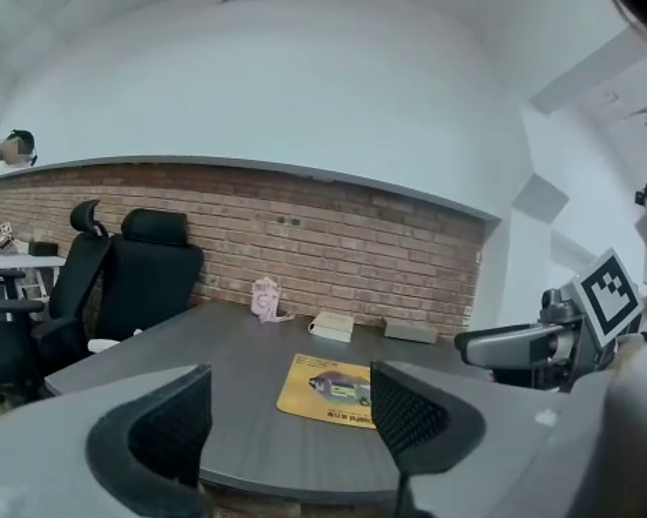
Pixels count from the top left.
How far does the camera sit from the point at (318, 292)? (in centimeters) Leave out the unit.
99.0
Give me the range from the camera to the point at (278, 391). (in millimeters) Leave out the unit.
380
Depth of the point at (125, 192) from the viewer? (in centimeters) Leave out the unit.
87.5
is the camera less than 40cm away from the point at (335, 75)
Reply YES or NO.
NO.
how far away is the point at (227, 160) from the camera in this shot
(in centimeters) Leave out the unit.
83.9
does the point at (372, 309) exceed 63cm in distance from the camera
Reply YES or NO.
YES.
